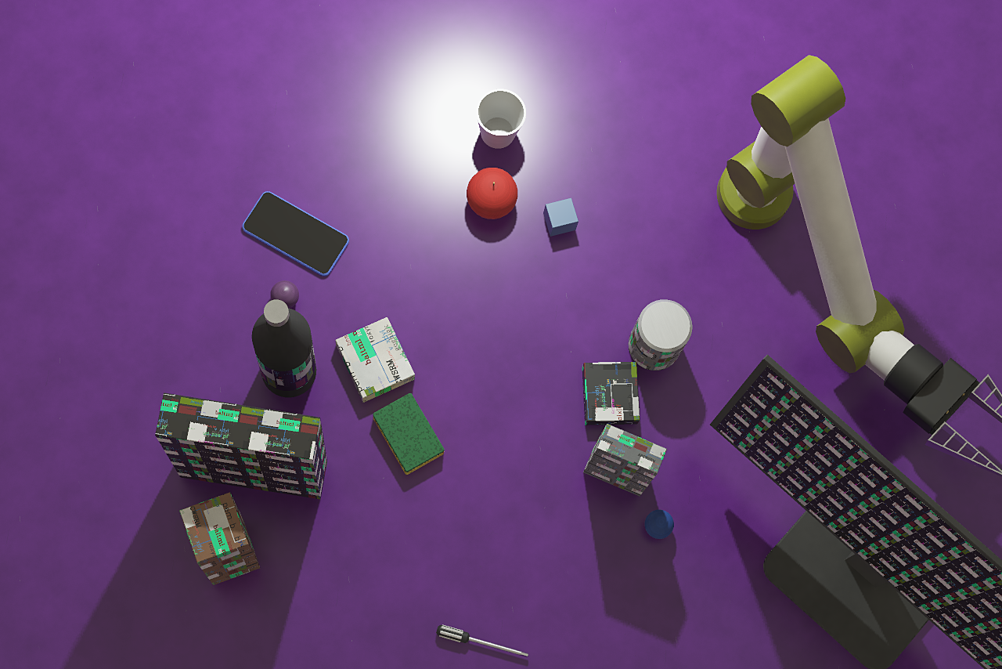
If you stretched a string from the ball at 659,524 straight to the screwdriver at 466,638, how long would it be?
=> 1 ft
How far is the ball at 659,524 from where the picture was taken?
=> 8 ft
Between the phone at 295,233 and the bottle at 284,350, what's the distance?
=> 1 ft
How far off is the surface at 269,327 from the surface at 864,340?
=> 3 ft
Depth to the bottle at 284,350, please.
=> 7 ft
